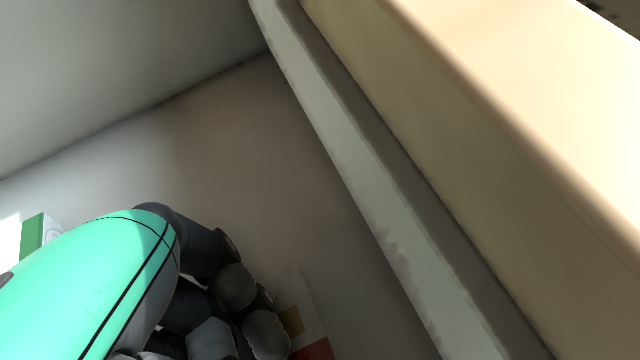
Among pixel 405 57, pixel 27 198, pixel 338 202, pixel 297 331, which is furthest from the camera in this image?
pixel 27 198

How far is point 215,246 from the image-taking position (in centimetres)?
16.6

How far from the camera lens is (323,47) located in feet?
0.39

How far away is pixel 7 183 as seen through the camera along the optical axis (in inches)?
11.84

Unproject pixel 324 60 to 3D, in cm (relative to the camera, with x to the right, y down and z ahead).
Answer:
(0.1, -2.8, 11.5)

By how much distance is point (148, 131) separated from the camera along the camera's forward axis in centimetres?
29.1

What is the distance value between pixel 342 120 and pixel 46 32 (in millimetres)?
212

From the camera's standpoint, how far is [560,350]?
0.06 m

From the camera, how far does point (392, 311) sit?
0.18 m

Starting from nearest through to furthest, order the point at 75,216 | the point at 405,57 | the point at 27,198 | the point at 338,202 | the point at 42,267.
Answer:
1. the point at 405,57
2. the point at 42,267
3. the point at 338,202
4. the point at 75,216
5. the point at 27,198

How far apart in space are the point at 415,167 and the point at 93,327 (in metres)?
0.07

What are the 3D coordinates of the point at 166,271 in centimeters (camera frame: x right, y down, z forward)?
(-3.6, 2.2, 11.7)

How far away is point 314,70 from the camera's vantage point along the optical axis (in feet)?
0.39

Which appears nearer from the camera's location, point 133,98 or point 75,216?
point 75,216

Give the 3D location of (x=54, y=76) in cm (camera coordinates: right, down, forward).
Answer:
(-14.5, -5.7, 27.1)

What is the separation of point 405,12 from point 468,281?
0.04 metres

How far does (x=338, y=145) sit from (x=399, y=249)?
0.04 metres

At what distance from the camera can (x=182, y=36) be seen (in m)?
0.28

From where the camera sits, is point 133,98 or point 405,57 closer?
point 405,57

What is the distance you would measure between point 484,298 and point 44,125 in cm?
28.9

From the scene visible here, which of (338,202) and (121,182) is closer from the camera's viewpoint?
(338,202)

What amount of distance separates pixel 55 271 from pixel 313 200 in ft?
0.45

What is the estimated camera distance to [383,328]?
0.18 meters
